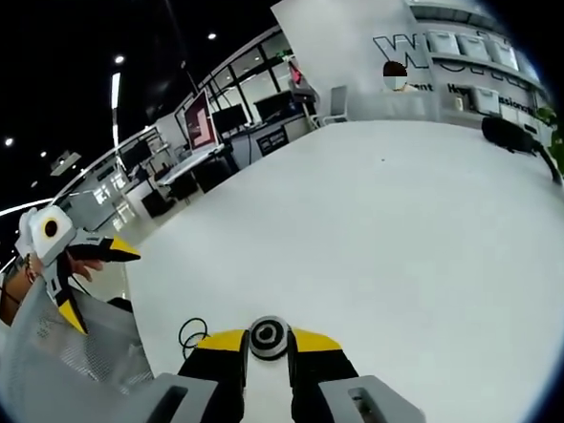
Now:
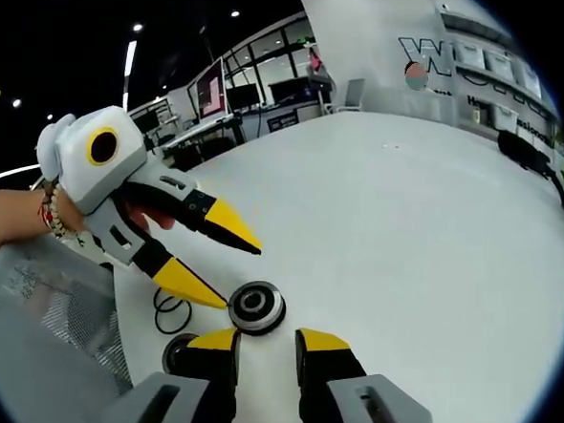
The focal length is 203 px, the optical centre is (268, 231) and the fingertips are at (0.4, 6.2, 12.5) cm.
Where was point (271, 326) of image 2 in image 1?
[282, 352]
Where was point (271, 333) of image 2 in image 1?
[282, 357]
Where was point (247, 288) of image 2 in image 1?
[260, 323]
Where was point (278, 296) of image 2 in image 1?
[286, 326]
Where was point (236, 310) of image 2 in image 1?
[253, 341]
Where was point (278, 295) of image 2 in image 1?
[286, 325]
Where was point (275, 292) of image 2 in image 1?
[283, 324]
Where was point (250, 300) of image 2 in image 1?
[264, 333]
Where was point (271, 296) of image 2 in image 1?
[280, 327]
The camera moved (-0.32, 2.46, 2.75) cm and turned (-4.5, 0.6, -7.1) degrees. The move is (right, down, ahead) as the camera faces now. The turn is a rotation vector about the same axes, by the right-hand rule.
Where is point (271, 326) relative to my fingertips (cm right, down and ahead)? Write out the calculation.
Same point in image 1: (282, 352)
Lens distortion: too large to triangulate
Depth by eye ≈ 13.1 cm
Right of the camera ≈ 0.2 cm
Down from the camera ≈ 6.7 cm
From the fingertips = (right, down, depth) - fingertips = (0.2, 6.7, 13.1) - (0.4, 6.2, 12.5) = (-0.2, 0.5, 0.6) cm
Between the fingers? maybe
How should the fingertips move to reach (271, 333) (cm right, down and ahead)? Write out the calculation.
Same point in image 1: (282, 357)
Lens distortion: too large to triangulate
Depth by eye ≈ 13.8 cm
Right of the camera ≈ 0.2 cm
Down from the camera ≈ 7.7 cm
From the fingertips = (right, down, depth) - fingertips = (0.2, 7.7, 13.8) - (0.4, 6.2, 12.5) = (-0.2, 1.5, 1.3) cm
Between the fingers? maybe
